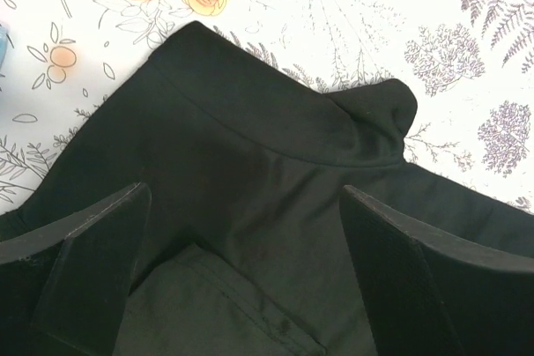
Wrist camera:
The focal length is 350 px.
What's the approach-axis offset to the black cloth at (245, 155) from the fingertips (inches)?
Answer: 2.2
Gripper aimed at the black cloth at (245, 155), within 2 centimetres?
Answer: no
